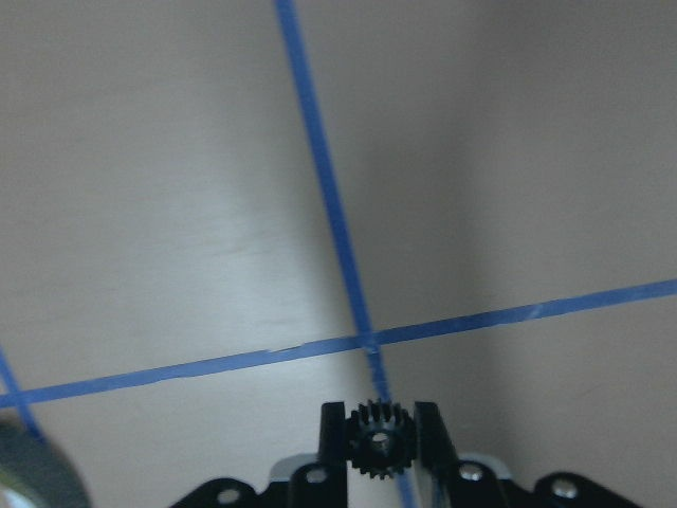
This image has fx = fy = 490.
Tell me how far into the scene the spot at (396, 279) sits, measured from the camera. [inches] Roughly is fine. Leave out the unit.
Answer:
11
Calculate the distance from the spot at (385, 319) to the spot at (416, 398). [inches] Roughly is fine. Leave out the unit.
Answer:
2
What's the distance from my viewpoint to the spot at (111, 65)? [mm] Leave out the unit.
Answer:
256
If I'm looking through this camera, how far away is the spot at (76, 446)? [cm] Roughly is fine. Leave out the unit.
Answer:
32
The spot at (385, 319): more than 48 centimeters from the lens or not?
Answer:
No.
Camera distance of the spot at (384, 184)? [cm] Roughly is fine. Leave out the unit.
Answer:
27
